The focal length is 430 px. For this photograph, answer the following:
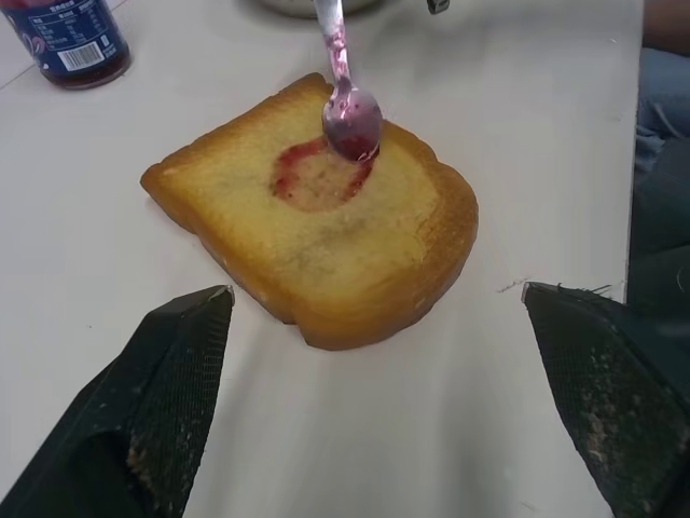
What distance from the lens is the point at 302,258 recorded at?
0.553 feet

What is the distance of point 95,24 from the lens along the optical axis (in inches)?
10.18

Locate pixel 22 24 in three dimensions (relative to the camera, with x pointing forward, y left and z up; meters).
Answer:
(0.244, 0.187, 0.138)

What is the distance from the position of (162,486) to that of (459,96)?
24.9 cm

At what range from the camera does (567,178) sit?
0.692ft

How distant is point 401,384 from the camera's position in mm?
156

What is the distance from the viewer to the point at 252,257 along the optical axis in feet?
0.563

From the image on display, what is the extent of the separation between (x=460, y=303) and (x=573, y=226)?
6.9cm

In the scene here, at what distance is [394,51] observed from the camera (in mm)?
283

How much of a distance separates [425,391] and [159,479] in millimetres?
107

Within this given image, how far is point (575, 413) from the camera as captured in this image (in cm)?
8.1

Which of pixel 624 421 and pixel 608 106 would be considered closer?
pixel 624 421

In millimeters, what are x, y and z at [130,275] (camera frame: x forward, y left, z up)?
(190, 96, -6)

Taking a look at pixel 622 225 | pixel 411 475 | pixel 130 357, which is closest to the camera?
pixel 130 357

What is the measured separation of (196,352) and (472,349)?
11.5 centimetres

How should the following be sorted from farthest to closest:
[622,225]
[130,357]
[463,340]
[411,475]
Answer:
1. [622,225]
2. [463,340]
3. [411,475]
4. [130,357]

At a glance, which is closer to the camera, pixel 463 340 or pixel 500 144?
pixel 463 340

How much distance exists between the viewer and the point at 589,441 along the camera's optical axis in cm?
7.7

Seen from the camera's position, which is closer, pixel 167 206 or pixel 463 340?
pixel 463 340

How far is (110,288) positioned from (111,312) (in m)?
0.013

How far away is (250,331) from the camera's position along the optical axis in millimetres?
171

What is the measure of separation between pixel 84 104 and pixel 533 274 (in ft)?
0.928

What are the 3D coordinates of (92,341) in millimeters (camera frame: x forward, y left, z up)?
(172, 103, -33)
